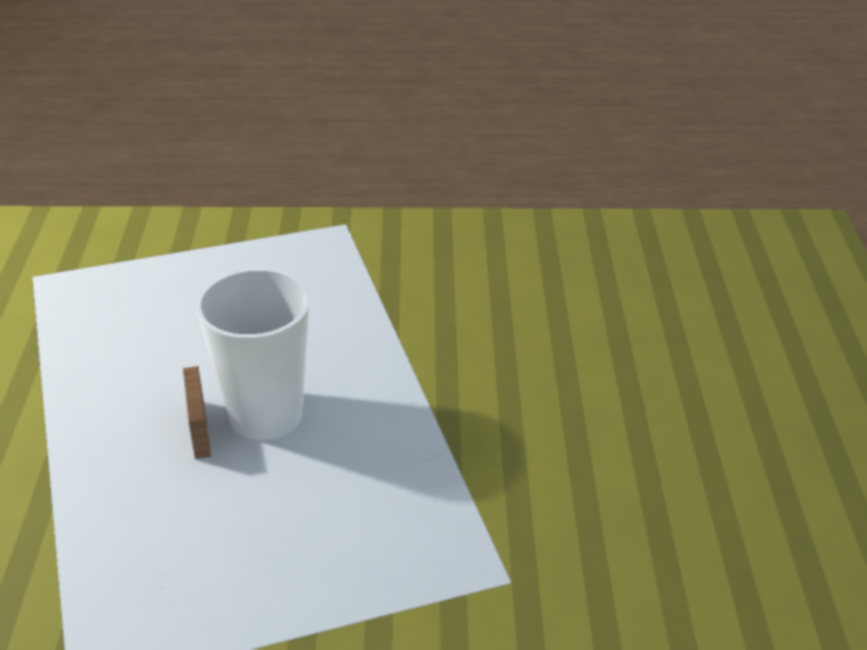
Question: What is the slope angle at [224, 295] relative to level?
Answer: about 84°

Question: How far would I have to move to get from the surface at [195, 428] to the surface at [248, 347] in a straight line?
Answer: about 82mm

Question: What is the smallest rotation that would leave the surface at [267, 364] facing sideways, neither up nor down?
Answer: about 6°

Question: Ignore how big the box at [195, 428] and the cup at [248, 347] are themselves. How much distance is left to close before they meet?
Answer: about 13mm

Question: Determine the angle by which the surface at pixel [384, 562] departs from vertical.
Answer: about 90°

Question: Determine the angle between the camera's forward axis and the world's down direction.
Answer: about 51°

